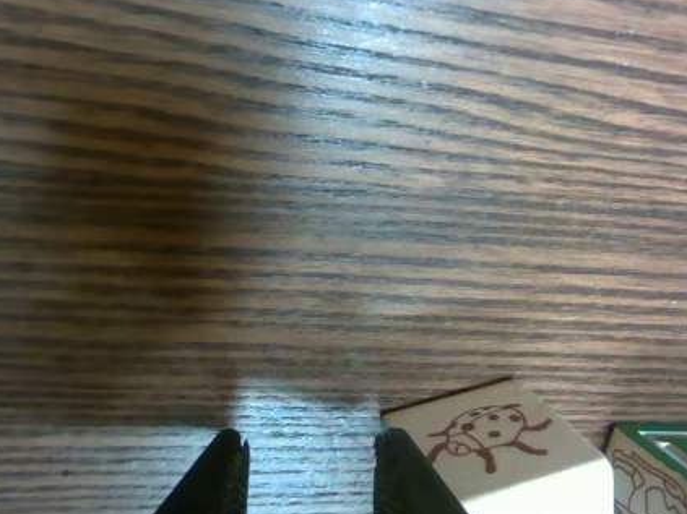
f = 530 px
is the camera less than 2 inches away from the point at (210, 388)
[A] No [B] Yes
[A]

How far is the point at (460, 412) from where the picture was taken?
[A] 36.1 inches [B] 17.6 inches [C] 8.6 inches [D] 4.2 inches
[D]

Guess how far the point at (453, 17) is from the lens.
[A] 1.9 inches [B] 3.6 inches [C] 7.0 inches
[B]

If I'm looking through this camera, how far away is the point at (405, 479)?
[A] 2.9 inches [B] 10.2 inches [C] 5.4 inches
[A]

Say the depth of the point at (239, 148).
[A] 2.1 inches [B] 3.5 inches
[B]

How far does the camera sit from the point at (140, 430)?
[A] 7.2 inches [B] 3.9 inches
[B]

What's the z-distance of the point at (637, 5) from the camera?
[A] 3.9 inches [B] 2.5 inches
[A]

